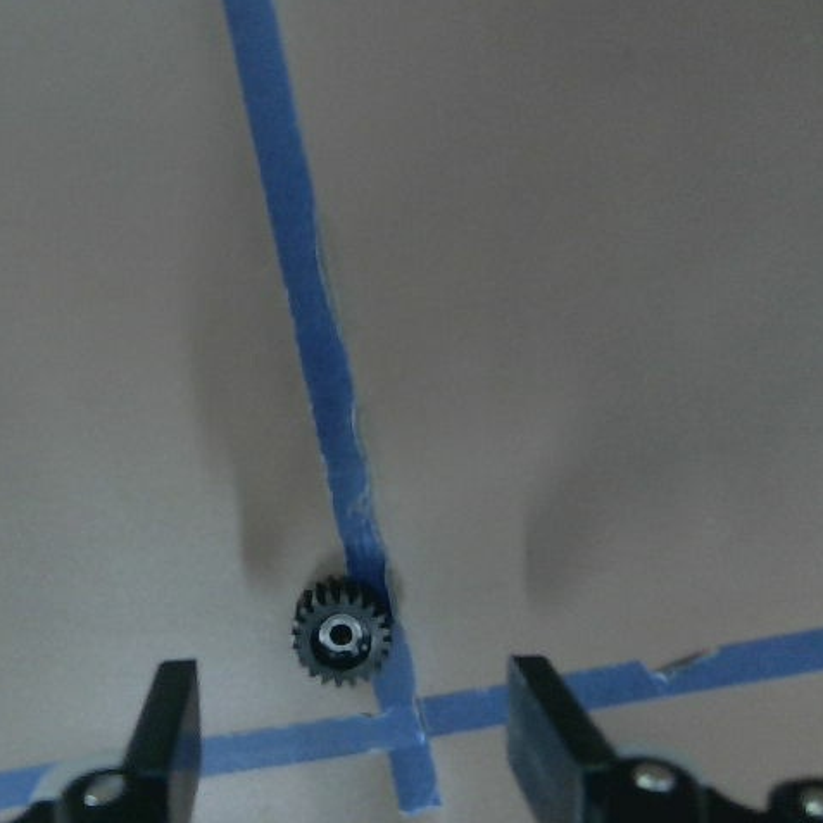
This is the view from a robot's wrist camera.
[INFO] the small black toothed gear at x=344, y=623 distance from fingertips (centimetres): 2
